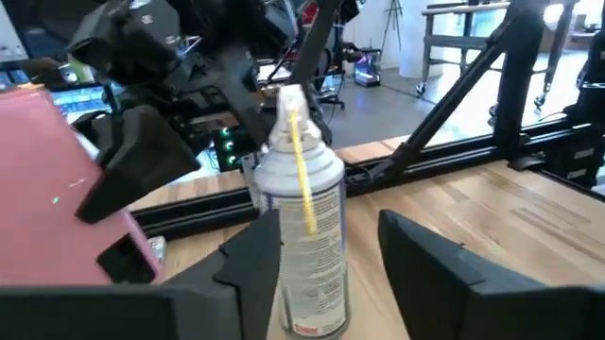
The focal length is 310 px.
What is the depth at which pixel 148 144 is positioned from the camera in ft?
0.698

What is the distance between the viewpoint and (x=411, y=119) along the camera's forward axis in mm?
2830

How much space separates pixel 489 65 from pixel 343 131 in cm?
234.3

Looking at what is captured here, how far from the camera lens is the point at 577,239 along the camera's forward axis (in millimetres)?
349

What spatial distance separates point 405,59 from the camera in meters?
3.961

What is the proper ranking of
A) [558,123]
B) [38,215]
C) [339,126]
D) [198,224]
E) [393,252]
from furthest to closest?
[339,126], [558,123], [198,224], [38,215], [393,252]

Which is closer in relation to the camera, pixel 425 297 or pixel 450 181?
pixel 425 297

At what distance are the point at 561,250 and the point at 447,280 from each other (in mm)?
378

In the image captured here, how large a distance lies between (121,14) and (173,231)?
0.995ft

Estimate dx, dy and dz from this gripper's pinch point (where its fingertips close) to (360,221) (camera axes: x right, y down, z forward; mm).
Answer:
(67, 48, 314)

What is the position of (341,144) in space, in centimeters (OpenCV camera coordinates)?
(30.2, -22.9, 251.9)

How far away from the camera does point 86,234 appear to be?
19.4 cm

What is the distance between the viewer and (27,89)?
175 mm

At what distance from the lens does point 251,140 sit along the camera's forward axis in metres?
0.210

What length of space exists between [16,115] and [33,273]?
90 millimetres

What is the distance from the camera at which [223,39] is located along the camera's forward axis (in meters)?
0.270

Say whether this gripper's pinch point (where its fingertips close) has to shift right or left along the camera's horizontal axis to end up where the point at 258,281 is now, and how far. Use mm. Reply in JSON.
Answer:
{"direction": "left", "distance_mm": 21}

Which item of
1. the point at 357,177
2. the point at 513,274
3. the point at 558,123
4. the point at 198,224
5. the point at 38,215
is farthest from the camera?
the point at 558,123

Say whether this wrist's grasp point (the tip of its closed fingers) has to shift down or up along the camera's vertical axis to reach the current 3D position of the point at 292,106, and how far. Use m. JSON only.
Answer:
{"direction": "up", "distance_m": 0.062}

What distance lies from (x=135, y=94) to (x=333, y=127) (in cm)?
269.8

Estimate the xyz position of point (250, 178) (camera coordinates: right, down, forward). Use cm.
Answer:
(-9.3, 1.0, 51.9)

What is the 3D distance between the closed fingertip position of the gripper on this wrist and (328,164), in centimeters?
10.0

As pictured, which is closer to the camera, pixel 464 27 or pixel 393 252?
pixel 393 252

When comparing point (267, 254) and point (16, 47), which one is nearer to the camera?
point (267, 254)

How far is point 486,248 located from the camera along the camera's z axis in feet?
1.155

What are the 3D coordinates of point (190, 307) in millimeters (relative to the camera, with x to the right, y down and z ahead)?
(-14, 17, 38)

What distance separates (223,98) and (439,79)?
13.290ft
